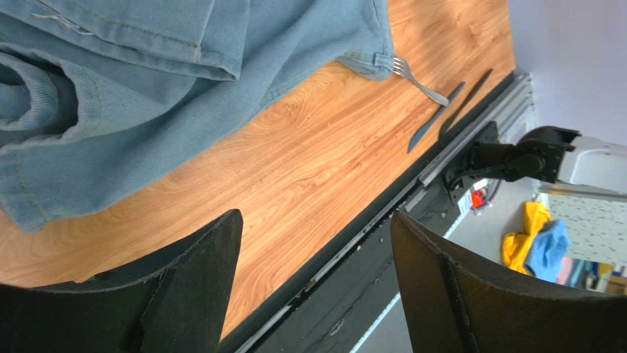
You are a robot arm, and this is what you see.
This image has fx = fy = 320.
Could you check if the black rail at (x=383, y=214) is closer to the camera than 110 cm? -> yes
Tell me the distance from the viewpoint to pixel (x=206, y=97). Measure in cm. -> 25.4
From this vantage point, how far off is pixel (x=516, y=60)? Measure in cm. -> 70.3
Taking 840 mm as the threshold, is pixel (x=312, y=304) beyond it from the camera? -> no
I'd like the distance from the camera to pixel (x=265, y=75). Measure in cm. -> 27.4
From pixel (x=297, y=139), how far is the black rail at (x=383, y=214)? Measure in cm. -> 18.0
